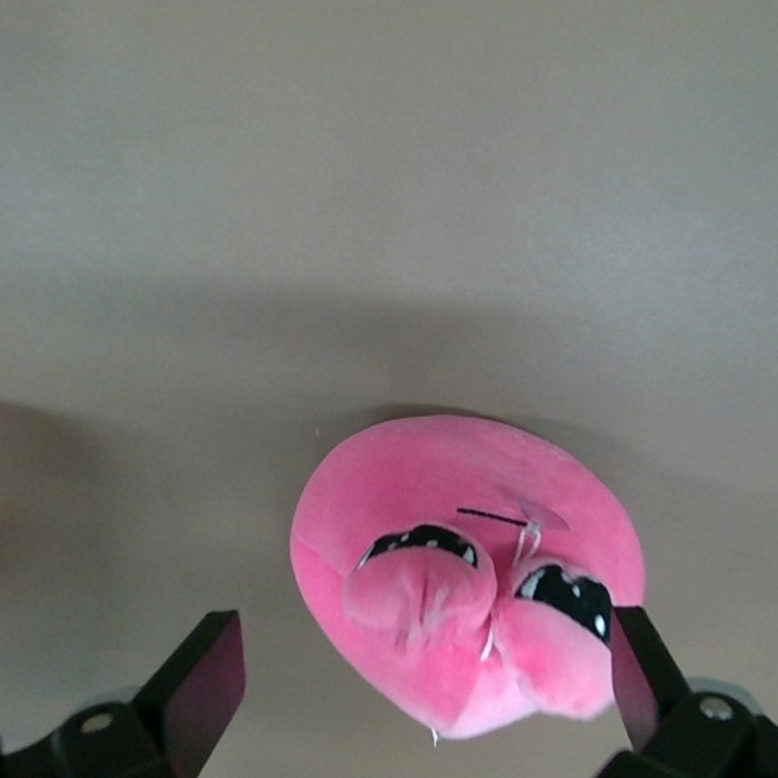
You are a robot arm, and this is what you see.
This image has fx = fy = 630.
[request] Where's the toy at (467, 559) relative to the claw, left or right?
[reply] Right
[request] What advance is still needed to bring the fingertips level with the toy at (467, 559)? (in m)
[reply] Approximately 0.080 meters
